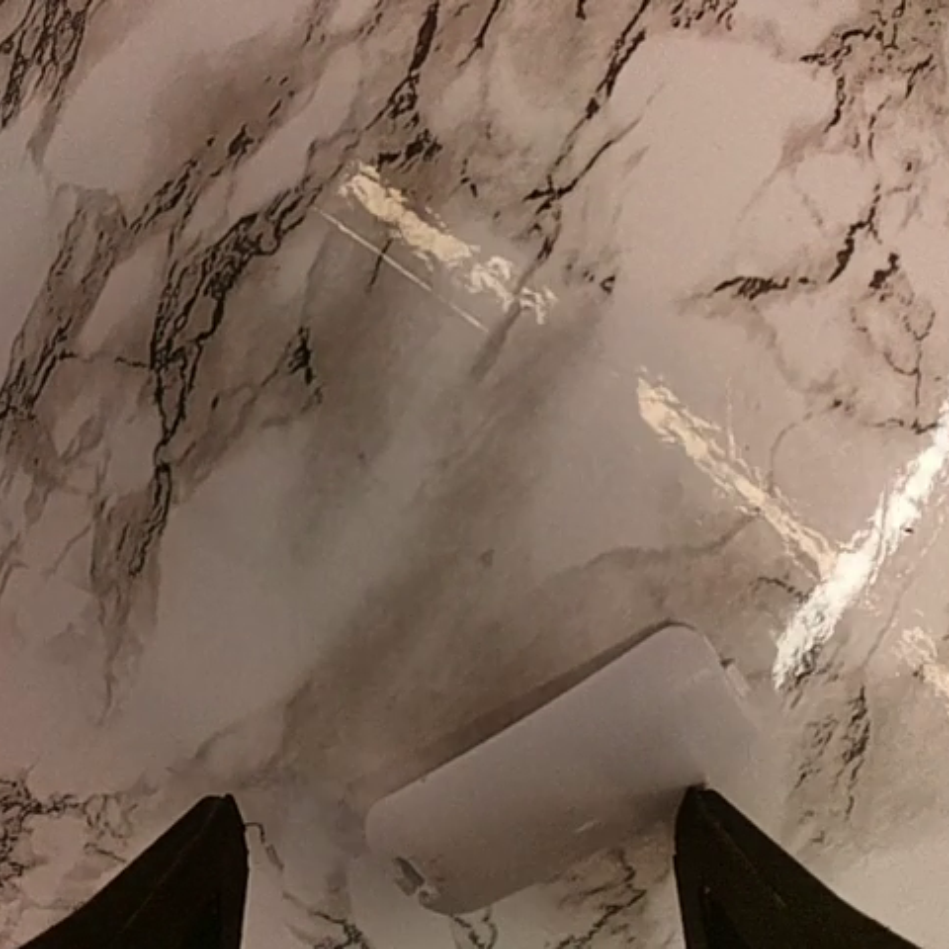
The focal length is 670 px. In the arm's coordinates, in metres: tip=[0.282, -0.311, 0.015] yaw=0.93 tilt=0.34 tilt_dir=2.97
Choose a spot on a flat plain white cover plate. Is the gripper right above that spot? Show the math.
Flat plain white cover plate: pixel (570, 772)
Spot straight below the gripper: (467, 808)
Gap right in the picture ≈ 0.016 m
Gap up in the picture ≈ 0.008 m
Picture right, in the arm's axes = (cos(yaw), sin(yaw)) = (cos(0.93), sin(0.93)) = (0.598, 0.802)
Picture up, in the arm's axes = (-sin(yaw), cos(yaw)) = (-0.802, 0.598)
Move = gap right × picture right + gap up × picture up = 0.016 × (0.598, 0.802) + 0.008 × (-0.802, 0.598) = (0.003, 0.018) m
New position = tip + move = (0.282, -0.311) + (0.003, 0.018) = (0.285, -0.293) m
Length of the move = √(0.003² + 0.018²) = 0.018 m
Lined up (within 0.02 m)? 0.018 < 0.02, so yes
